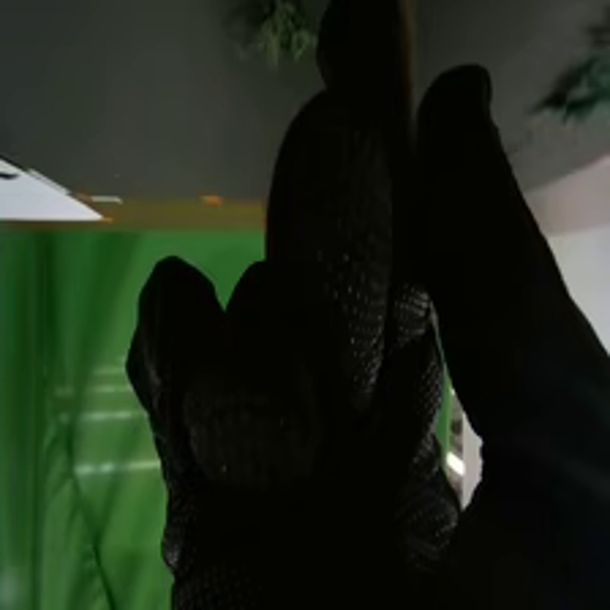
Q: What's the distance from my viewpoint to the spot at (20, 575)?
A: 113 cm
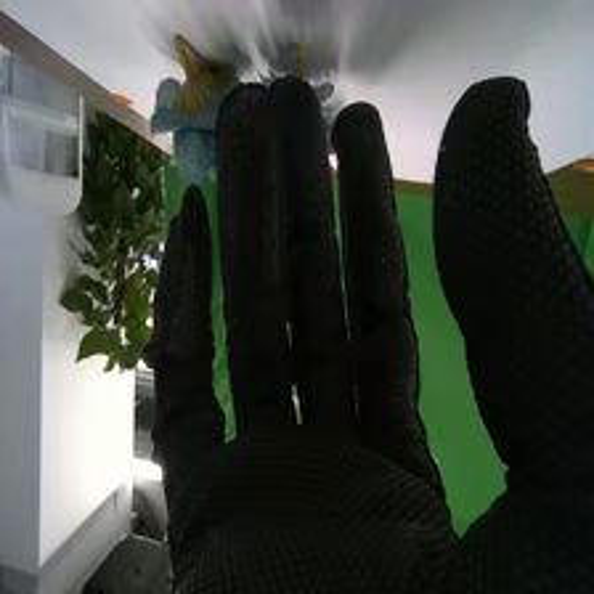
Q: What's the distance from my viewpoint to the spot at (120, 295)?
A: 267 cm
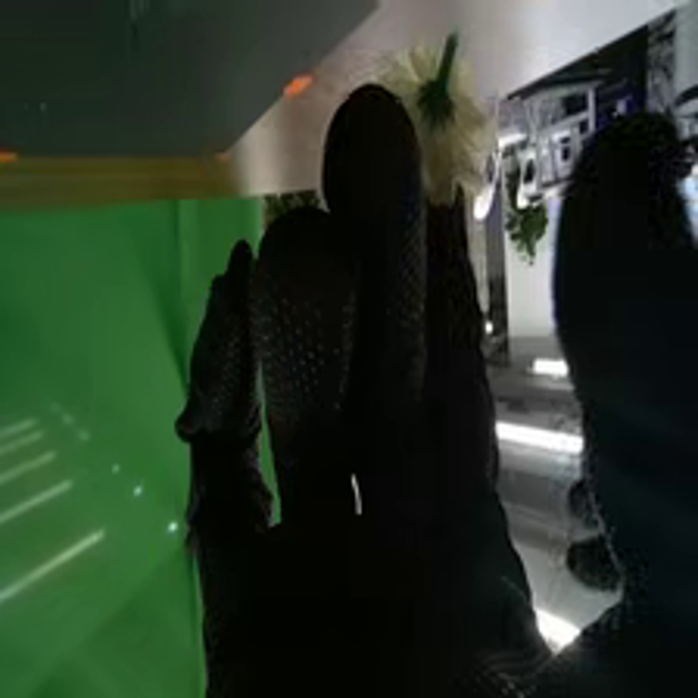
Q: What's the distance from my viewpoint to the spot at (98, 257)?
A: 105 cm
